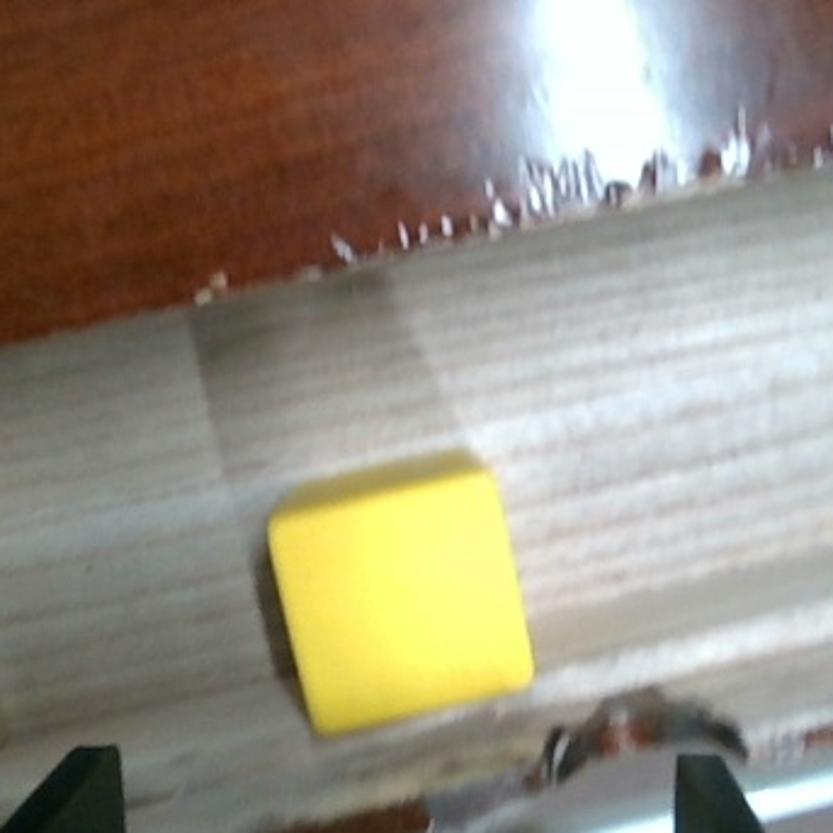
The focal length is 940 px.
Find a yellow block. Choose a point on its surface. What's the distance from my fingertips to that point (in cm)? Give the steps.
Where the fingertips would meet: pixel (408, 775), depth ≈ 16.4 cm
Yellow block: pixel (397, 576), depth ≈ 20.5 cm
Forward = object depth - fingertip depth = 20.5 - 16.4 = 4.1 cm
Right of the fingertips ≈ -0.5 cm
Down from the fingertips ≈ -2.9 cm
Straight-line distance = sqrt(forward^2 + right^2 + down^2) = sqrt(4.1^2 + (-0.5)^2 + (-2.9)^2) = 5.0 cm
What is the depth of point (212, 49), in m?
0.154
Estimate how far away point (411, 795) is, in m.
0.190
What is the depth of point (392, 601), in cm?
20.6
